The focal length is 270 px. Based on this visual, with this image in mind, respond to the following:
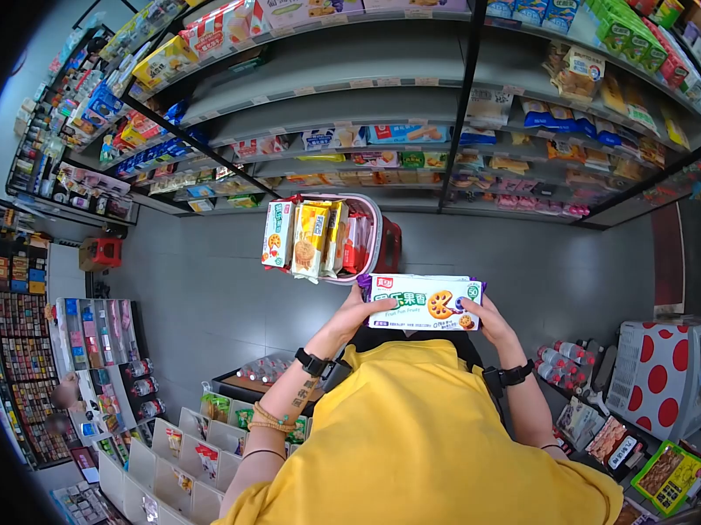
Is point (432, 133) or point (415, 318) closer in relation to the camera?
point (415, 318)

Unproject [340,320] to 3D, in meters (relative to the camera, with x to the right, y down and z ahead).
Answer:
(-0.019, 0.106, 0.484)

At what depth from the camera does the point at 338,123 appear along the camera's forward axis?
74.4cm

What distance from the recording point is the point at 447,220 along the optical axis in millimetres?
1568

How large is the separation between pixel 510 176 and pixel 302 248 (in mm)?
919

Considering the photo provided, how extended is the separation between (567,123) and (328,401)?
96.7cm

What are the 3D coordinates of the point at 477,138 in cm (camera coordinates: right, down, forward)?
(42.0, -42.3, 76.8)

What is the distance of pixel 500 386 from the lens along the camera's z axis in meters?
0.46

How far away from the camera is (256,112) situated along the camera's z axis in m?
0.82

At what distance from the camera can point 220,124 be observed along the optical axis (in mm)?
847

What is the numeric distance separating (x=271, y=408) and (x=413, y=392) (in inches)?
10.49

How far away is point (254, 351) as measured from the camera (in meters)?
1.76

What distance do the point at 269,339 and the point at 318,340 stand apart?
143.2 cm

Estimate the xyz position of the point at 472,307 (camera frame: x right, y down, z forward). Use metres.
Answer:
(0.229, 0.087, 0.471)

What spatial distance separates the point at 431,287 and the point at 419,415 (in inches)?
10.47

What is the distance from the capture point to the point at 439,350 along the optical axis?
522 millimetres

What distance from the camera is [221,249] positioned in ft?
6.41

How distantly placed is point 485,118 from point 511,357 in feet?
2.08

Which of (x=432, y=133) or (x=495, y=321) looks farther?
(x=432, y=133)

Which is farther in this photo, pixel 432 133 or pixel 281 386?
pixel 432 133

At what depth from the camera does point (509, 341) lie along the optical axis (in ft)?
1.47
